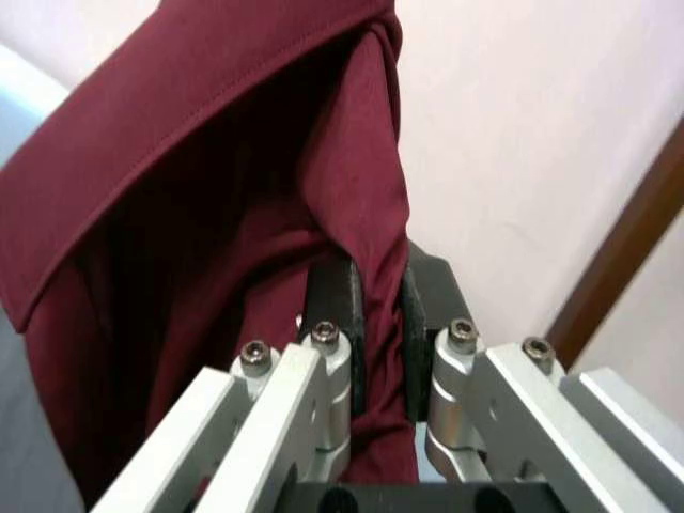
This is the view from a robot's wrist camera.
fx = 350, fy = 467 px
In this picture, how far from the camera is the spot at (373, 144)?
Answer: About 12.1cm.
